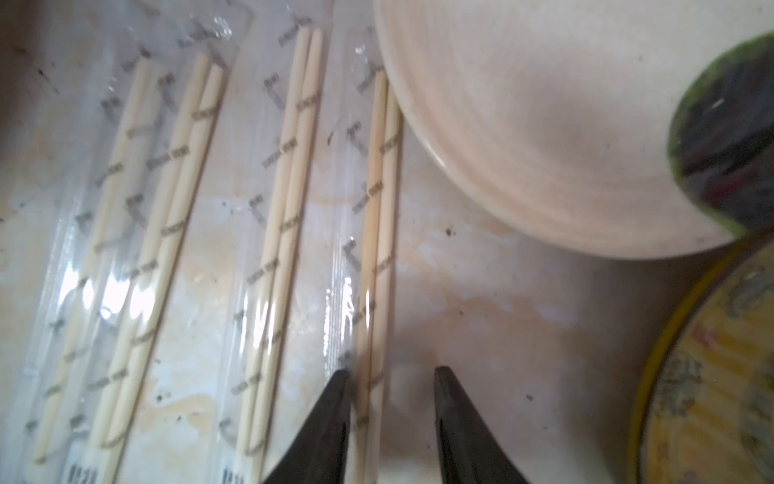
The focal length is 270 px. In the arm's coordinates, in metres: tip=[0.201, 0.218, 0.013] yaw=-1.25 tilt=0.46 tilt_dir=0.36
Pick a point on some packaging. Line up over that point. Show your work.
Packaging: at (157, 79)
Where the gripper would land: (391, 383)
Gap right in the picture ≈ -0.082 m
Gap up in the picture ≈ 0.101 m
Picture right, in the arm's axes = (cos(yaw), sin(yaw)) = (cos(-1.25), sin(-1.25)) = (0.315, -0.949)
Picture up, in the arm's axes = (-sin(yaw), cos(yaw)) = (0.949, 0.315)
Move = gap right × picture right + gap up × picture up = -0.082 × (0.315, -0.949) + 0.101 × (0.949, 0.315) = (0.070, 0.110) m
New position = tip + move = (0.201, 0.218) + (0.070, 0.110) = (0.271, 0.328) m
Length of the move = √(0.070² + 0.110²) = 0.130 m
Lined up already (within 0.02 m)? 0.130 ≥ 0.02, so no
